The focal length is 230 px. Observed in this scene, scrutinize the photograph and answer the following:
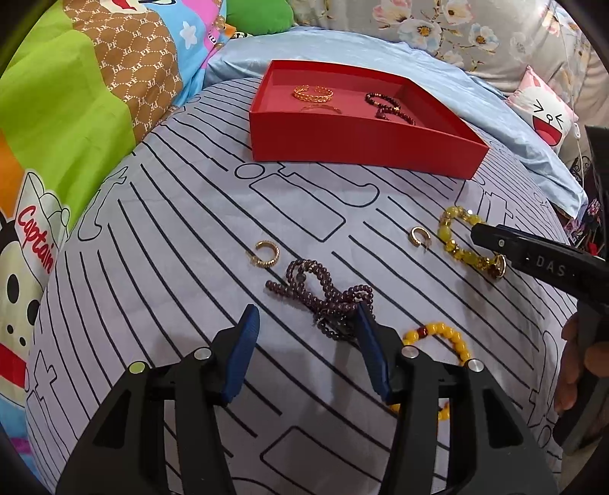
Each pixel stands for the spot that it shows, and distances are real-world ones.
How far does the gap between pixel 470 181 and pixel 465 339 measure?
190 millimetres

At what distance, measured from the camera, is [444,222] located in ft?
0.56

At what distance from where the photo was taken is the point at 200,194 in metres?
0.17

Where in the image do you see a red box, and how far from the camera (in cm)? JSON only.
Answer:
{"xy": [361, 142], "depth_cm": 18.1}

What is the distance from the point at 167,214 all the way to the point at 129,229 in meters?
0.04

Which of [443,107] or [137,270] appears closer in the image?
[137,270]

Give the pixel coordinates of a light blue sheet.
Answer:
(514, 125)

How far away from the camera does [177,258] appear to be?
13.8 centimetres

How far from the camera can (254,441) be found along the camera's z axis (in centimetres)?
8.6

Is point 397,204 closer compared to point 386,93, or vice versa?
point 397,204

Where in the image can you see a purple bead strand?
[323,295]

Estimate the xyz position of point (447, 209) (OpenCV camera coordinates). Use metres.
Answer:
(0.129, -0.034, 0.181)

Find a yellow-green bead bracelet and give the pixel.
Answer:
[456,235]

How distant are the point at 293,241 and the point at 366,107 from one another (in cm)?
26.5

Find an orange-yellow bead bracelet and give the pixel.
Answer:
(445, 338)

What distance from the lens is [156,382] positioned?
6.2 centimetres

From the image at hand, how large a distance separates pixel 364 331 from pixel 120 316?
0.475 ft

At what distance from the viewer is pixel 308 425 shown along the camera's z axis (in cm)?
9.3

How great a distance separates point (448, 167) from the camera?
200mm

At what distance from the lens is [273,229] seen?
15.6cm

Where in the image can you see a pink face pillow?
(547, 110)

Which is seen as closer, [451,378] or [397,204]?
[451,378]

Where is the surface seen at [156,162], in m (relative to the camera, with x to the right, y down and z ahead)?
(-0.149, -0.086, 0.191)
